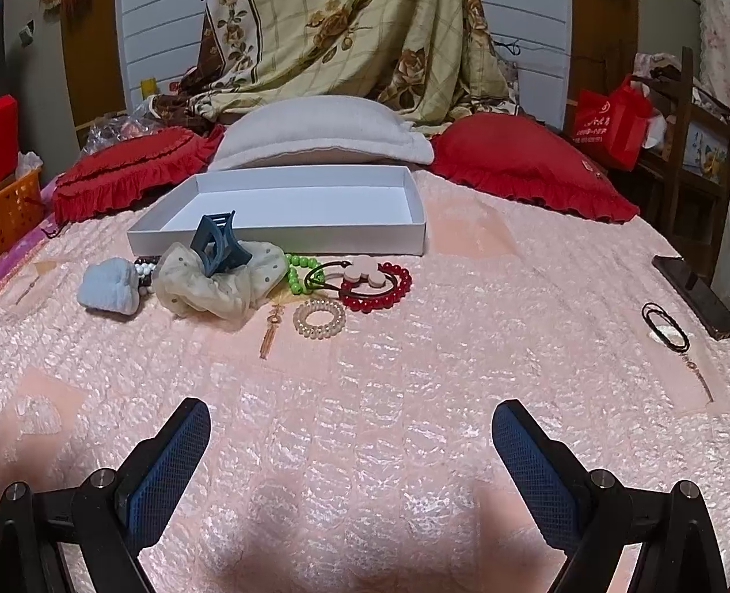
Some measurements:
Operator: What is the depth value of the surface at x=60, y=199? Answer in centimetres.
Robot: The depth is 47.7 centimetres.
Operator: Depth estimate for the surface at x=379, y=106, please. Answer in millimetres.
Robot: It's roughly 641 millimetres from the lens.
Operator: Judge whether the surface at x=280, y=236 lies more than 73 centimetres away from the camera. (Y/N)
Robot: N
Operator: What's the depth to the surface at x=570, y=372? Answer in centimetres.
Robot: About 23.4 centimetres from the camera.
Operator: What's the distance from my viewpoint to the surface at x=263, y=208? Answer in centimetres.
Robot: Looks like 45.3 centimetres.
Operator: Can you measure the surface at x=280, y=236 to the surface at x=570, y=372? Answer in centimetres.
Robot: roughly 28.7 centimetres
